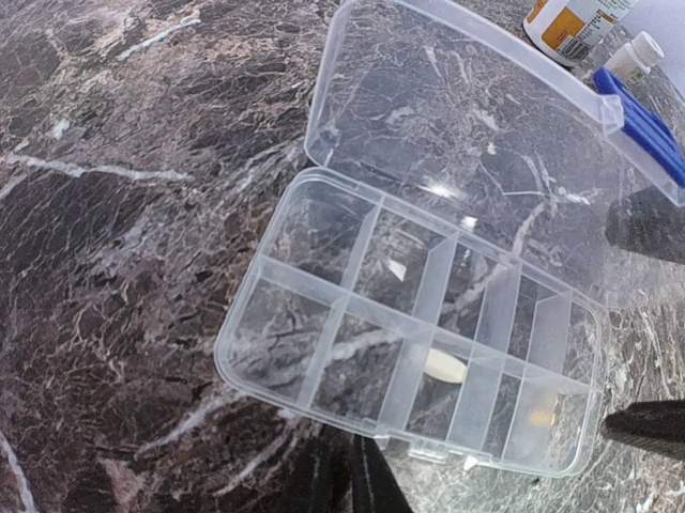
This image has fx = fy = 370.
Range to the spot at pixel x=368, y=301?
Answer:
0.11 meters
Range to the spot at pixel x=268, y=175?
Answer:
0.12 meters
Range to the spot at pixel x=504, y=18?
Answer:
0.20 meters
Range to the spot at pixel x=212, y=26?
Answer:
0.14 meters
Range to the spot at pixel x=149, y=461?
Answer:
0.08 meters
